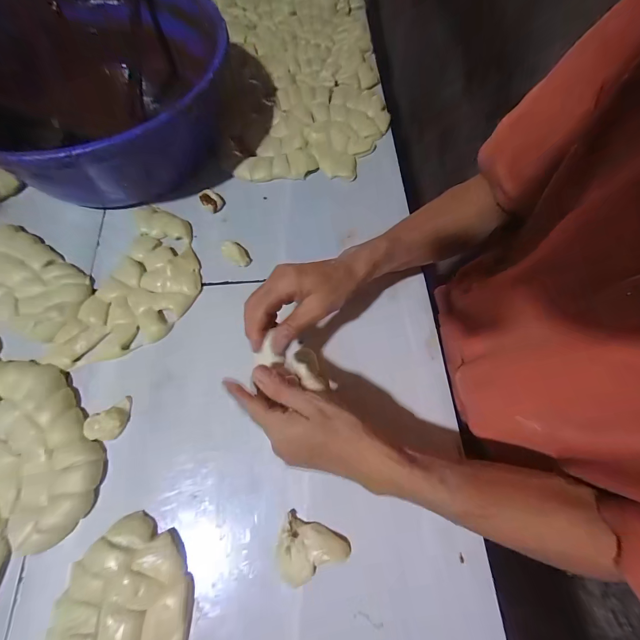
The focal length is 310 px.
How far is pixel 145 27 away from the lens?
0.543 meters

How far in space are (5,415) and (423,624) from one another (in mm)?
737

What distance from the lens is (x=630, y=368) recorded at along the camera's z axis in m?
0.198

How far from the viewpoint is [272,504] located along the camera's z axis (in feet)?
2.322

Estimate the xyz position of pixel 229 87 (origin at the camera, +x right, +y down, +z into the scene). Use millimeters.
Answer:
(-170, -435, 582)

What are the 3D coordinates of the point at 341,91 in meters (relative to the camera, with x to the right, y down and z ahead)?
(0.043, -0.449, 0.609)

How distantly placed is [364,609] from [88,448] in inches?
22.73

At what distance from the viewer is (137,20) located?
0.531 m

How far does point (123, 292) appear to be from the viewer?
44.1 cm

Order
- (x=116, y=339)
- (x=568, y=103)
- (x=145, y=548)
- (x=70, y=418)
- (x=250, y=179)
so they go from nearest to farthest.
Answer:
(x=568, y=103) → (x=145, y=548) → (x=70, y=418) → (x=116, y=339) → (x=250, y=179)

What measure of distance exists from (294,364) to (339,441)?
0.148 meters

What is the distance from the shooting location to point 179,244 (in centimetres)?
47.4

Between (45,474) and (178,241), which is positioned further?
(178,241)

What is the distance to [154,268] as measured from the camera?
0.455m

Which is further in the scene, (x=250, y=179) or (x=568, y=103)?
(x=250, y=179)

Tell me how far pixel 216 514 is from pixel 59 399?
0.432 metres

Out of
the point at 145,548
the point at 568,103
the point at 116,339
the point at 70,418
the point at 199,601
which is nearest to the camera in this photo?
the point at 568,103

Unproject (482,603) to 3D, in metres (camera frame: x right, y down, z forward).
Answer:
(0.300, 0.525, 0.575)

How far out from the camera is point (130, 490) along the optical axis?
0.585 m

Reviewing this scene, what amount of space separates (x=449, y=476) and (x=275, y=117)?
0.629 m

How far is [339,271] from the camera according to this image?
1.052 ft

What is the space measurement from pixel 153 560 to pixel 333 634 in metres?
0.436
